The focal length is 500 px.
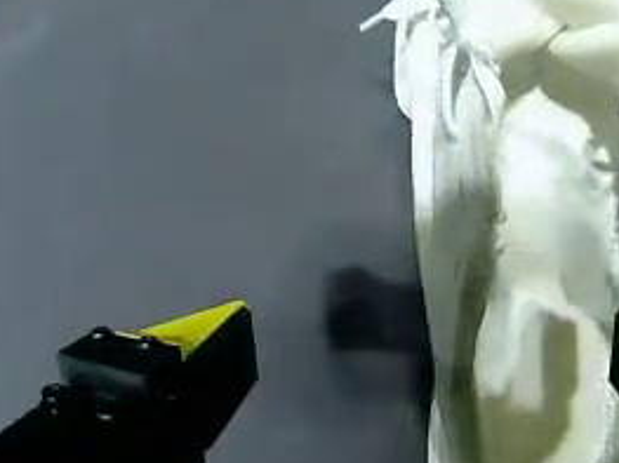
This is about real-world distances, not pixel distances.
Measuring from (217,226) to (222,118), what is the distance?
0.050 m

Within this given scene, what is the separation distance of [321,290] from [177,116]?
108 millimetres

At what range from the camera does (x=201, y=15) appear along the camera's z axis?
0.237 m

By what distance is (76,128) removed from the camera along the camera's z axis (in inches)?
10.12

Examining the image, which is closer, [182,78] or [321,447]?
[321,447]

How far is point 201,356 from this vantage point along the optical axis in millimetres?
94

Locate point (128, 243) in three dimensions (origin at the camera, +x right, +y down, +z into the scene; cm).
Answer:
(-9.3, 0.9, 24.4)

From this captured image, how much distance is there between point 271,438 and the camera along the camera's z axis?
0.728 feet

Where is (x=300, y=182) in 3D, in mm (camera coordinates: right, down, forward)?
(-4, -21, 219)

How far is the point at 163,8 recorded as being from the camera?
244 millimetres

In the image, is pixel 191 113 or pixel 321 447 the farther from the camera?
pixel 191 113

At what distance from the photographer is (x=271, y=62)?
0.738ft

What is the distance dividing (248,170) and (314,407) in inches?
4.32

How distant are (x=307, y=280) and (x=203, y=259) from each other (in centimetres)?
5.1

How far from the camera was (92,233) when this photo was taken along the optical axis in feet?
0.823

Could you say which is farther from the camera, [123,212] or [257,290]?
[123,212]

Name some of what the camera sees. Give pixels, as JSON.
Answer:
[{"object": "shoe", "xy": [518, 186]}]

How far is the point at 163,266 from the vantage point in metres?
0.238
